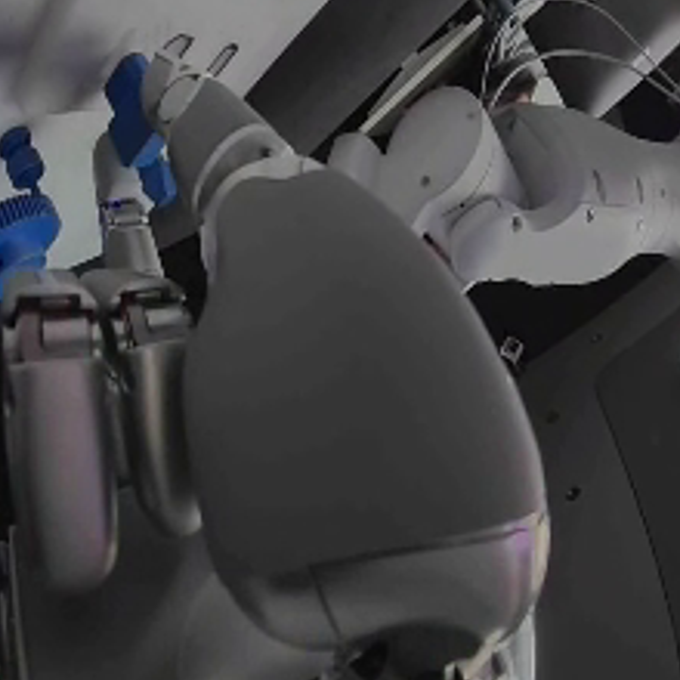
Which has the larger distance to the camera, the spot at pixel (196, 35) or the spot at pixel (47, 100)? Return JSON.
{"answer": "spot at pixel (196, 35)"}
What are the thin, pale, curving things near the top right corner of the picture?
Cables or wires
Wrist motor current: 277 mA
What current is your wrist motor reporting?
My wrist motor current reads 277 mA.
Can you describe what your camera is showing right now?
A large grey robotic hand fills the middle of the view, with its jointed fingers reaching toward some blue pieces on the left, over a pale surface. Behind it on the right is another pale robotic part with rounded joints, along with some thin light-coloured cables. The lower right is mostly dark panelling with a few screws or holes.
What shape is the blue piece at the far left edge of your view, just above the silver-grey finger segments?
It looks round, with a ridged or toothed rim.
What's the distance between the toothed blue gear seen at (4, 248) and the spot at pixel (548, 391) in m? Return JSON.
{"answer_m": 3.32}
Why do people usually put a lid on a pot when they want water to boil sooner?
The lid keeps heat and steam in, so the water warms up faster.
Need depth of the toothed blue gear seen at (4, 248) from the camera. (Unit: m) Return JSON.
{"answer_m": 0.14}
